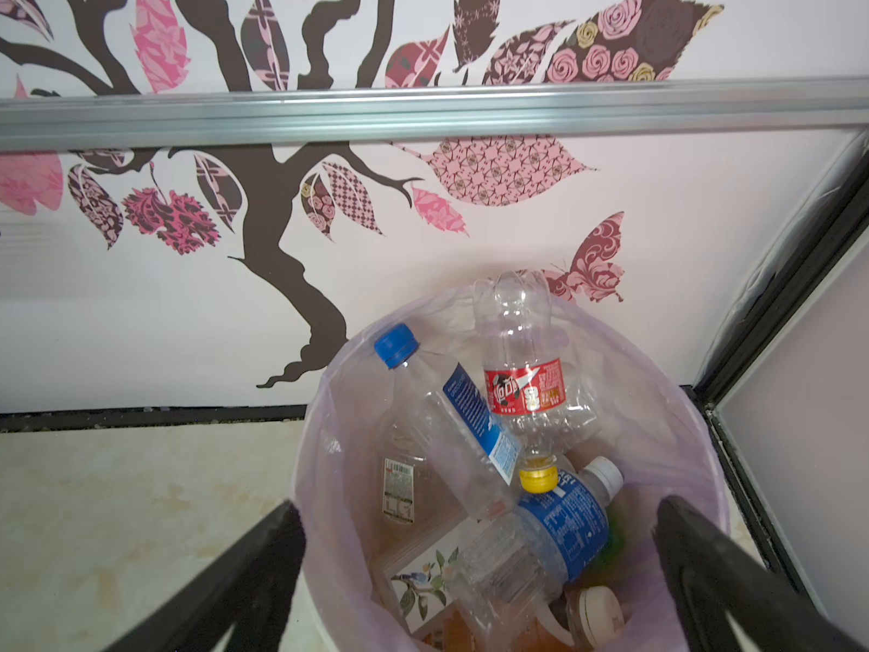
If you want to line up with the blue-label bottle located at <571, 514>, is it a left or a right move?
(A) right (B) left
(A)
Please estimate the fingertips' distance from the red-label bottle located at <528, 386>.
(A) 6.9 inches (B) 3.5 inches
(A)
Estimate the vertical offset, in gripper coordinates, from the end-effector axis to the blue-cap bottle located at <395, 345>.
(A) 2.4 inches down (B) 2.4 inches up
(A)
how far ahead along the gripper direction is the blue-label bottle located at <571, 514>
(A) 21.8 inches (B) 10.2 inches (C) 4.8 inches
(C)
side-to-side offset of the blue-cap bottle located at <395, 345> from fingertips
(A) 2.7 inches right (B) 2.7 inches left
(B)
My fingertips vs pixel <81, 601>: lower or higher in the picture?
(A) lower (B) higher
(B)
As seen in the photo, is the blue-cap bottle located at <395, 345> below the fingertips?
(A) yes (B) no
(B)
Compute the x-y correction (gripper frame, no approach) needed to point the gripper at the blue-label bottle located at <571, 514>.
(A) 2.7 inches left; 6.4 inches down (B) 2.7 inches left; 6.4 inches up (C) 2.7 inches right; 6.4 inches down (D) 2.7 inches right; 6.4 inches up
(C)
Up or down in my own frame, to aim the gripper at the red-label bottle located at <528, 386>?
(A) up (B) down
(B)
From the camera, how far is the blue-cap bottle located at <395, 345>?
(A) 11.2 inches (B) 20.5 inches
(A)
